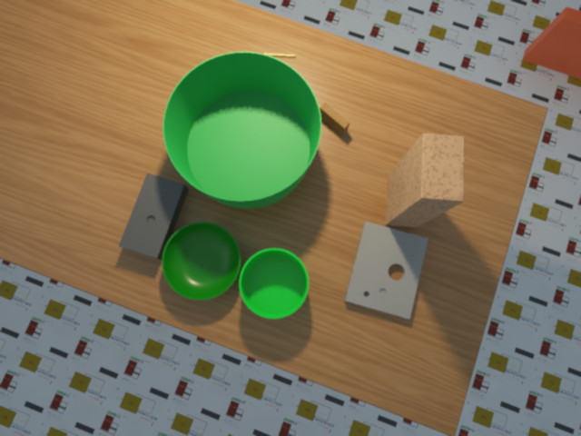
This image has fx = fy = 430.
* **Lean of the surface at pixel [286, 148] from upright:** 90°
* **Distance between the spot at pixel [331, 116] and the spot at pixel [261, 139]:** 12 cm
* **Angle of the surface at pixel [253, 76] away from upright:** 7°
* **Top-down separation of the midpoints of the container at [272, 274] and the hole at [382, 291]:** 17 cm
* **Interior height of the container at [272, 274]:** 5 cm
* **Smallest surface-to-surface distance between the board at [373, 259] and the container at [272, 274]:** 6 cm
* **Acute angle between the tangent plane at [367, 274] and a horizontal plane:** 0°
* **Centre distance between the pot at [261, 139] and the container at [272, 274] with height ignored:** 23 cm
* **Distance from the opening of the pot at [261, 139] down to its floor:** 10 cm
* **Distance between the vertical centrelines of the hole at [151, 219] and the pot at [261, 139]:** 20 cm
